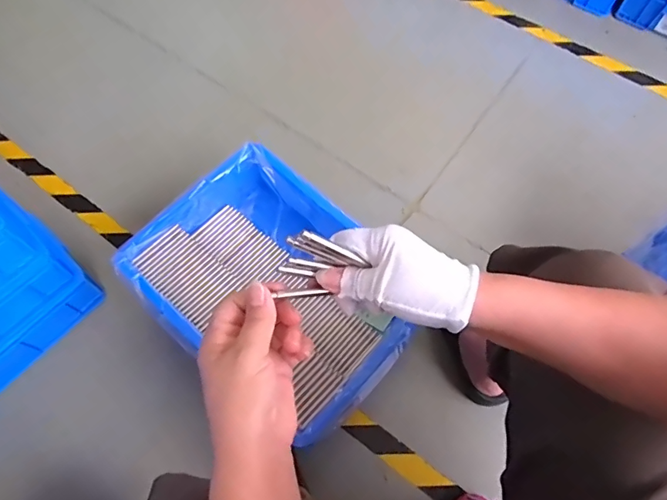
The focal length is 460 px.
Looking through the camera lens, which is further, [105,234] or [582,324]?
[105,234]

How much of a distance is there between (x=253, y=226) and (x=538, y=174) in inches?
38.45

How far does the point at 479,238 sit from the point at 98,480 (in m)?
0.85

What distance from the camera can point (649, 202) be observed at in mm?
1247

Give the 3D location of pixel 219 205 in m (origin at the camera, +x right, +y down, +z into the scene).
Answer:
(-0.194, -0.077, 0.785)

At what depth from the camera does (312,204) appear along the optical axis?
755 millimetres

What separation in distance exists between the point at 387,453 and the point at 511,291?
1.780 ft

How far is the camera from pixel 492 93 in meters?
1.31

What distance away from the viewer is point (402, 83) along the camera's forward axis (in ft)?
3.09

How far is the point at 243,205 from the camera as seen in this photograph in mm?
835

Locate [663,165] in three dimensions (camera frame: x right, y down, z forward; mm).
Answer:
(827, -213, 1154)

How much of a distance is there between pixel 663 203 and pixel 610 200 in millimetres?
124

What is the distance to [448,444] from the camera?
77.1 cm

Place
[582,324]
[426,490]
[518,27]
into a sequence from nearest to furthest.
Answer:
[582,324]
[426,490]
[518,27]

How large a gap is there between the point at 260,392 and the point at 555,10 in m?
1.35

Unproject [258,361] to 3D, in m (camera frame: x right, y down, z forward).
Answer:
(-0.052, 0.077, 0.317)

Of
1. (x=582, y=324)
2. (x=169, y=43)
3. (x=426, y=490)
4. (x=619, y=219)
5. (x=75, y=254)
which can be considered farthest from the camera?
(x=169, y=43)

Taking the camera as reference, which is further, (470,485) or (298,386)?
(470,485)

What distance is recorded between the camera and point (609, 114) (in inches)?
44.84

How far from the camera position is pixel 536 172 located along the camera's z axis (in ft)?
4.56

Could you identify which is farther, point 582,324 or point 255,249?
point 255,249

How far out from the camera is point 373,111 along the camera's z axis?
38.09 inches

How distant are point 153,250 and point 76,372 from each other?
1.160 ft
